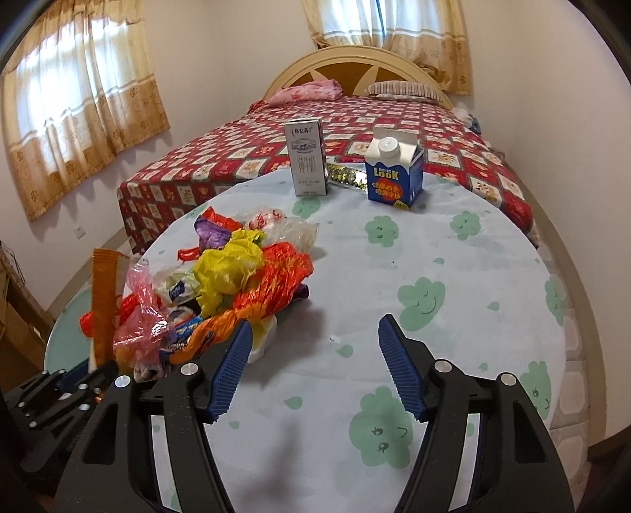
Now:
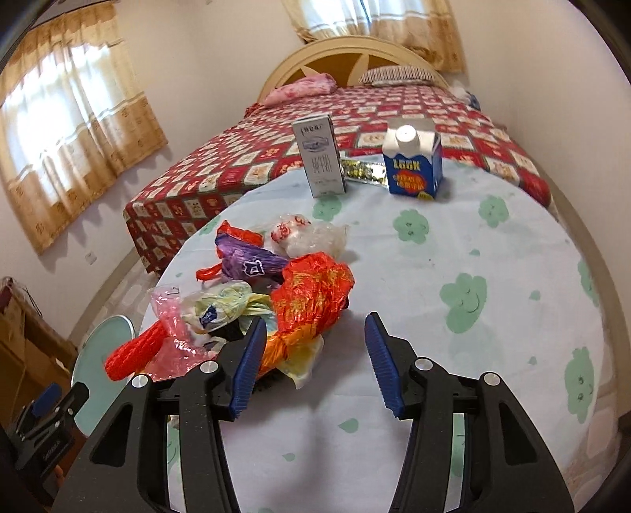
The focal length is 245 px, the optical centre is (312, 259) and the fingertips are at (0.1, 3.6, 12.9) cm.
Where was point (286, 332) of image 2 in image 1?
[238, 307]
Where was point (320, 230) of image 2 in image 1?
[292, 224]
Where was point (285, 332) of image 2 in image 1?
[238, 307]
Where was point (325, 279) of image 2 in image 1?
[284, 267]
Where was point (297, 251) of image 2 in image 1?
[269, 242]
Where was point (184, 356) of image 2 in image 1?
[150, 320]
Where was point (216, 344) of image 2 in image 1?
[183, 313]
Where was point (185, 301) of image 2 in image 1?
[157, 275]
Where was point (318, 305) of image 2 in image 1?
[271, 288]
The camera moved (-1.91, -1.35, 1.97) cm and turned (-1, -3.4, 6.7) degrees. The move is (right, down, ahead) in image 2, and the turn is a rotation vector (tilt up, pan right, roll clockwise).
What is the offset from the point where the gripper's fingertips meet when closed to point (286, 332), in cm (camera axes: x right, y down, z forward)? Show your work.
Same point in image 1: (238, 307)
Lens distortion: small
With the camera's turn undone = (238, 307) rotated by (1, 3.4, -6.7) degrees = (260, 309)
Disparity in x = 260 - 286 = -26 px
Pixels from centre = 260 - 312 = -52 px
Depth = (focal length * move right - pixels from centre * move ahead) / disparity = (245 * (-1.91) - (-52) * 1.97) / (-26) = (-467.95 - (-102.44)) / (-26) = -365.51 / (-26) = 14.1 cm
Right of the camera ≈ -1.5 cm
Down from the camera ≈ 4.4 cm
From the fingertips = (right, down, depth) - fingertips = (-1.5, 4.4, 14.1) - (0.1, 3.6, 12.9) = (-1.6, 0.8, 1.2) cm
Would the fingertips close on that exact spot? maybe
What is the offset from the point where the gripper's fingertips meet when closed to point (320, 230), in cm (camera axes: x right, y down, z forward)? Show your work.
Same point in image 1: (292, 224)
Lens distortion: small
With the camera's turn undone = (292, 224) rotated by (1, 3.4, -6.7) degrees = (302, 221)
Disparity in x = 302 - 320 = -18 px
Pixels from centre = 302 - 312 = -10 px
Depth = (focal length * move right - pixels from centre * move ahead) / disparity = (245 * (-1.91) - (-10) * 1.97) / (-18) = (-467.95 - (-19.7)) / (-18) = -448.25 / (-18) = 24.9 cm
Right of the camera = (x - centre x) * depth / focal length = (320 - 312) * 24.9 / 245 = 0.8 cm
Down from the camera = (y - centre y) * depth / focal length = (230 - 259) * 24.9 / 245 = -2.9 cm
From the fingertips = (right, down, depth) - fingertips = (0.8, -2.9, 24.9) - (0.1, 3.6, 12.9) = (0.7, -6.5, 12.0) cm
Would the fingertips close on that exact spot? no
